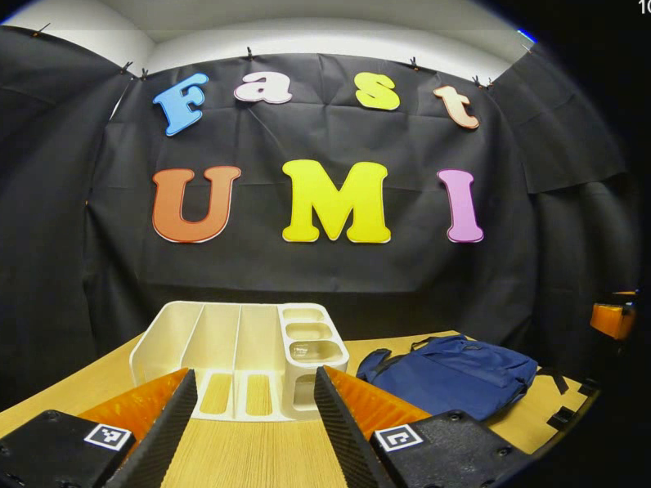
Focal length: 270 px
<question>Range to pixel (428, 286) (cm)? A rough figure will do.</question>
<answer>Looks like 84 centimetres.</answer>
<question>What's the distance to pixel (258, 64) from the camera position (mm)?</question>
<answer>Somewhere near 925 millimetres.</answer>
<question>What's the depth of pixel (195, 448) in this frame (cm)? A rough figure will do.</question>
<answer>About 22 centimetres.</answer>
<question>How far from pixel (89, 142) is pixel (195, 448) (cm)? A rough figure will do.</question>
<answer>It comes to 114 centimetres.</answer>
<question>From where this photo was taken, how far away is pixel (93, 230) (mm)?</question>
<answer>Approximately 646 millimetres.</answer>
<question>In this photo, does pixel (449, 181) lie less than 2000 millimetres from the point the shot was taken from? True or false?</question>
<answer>True</answer>
